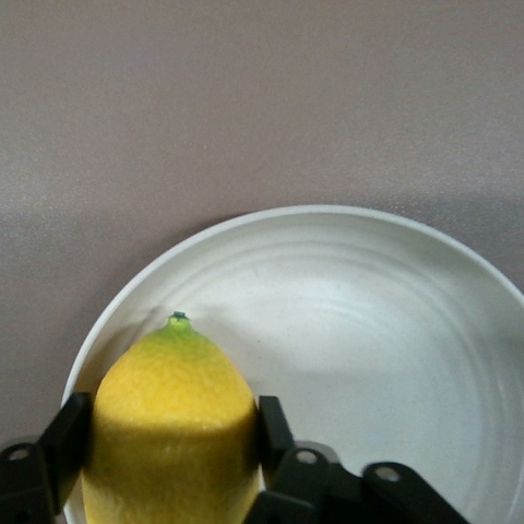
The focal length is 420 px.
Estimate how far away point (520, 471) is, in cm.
17.4
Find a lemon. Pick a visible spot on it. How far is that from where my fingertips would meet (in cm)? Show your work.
Where the fingertips would meet: pixel (174, 426), depth ≈ 16.4 cm
Lemon: pixel (173, 427), depth ≈ 12.7 cm
Ahead = object depth − fingertip depth = 12.7 − 16.4 = -3.7 cm
Right of the fingertips ≈ 0.2 cm
Down from the fingertips ≈ -1.4 cm
Distance = √(ahead² + right² + down²) = √((-3.7)² + 0.2² + (-1.4)²) = 4.0 cm
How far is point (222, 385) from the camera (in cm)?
14.0
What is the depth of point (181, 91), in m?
0.175
